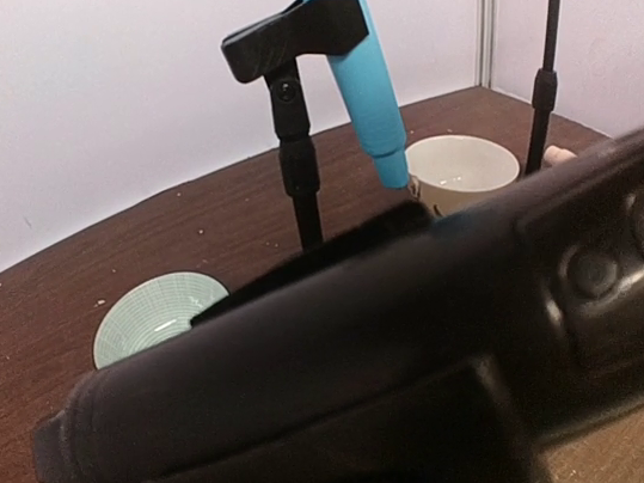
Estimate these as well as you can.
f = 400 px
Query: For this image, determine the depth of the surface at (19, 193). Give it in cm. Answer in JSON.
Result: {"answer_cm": 45.2}
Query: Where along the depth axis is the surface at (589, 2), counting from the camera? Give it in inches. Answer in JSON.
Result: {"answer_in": 19.6}
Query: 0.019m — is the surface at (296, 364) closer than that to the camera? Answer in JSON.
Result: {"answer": false}
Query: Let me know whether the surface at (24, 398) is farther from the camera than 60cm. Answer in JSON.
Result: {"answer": false}
